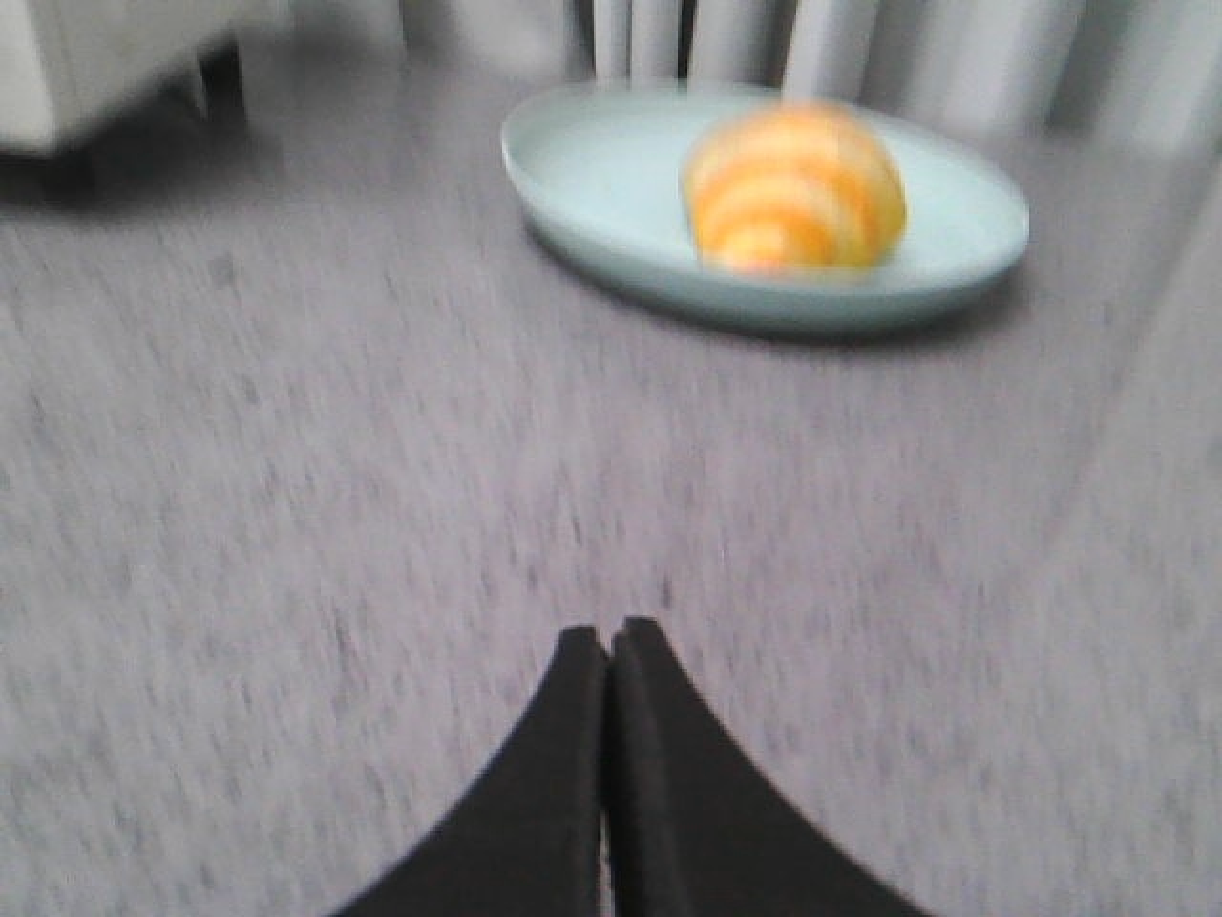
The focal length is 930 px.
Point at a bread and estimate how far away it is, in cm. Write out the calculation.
Pixel: (791, 186)
Edge pixels: (684, 194), (899, 180)
Span in pixels = sqrt((899 - 684)**2 + (194 - 180)**2) = 215 px
Real span ~ 7.8 cm
Distance = focal length * real span / span in pixels = 930 * 7.8 / 215 = 33.7 cm
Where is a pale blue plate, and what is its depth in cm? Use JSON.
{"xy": [596, 153], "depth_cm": 42.9}
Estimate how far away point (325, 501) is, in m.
0.23
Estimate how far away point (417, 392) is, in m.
0.27
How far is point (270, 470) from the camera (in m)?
0.23
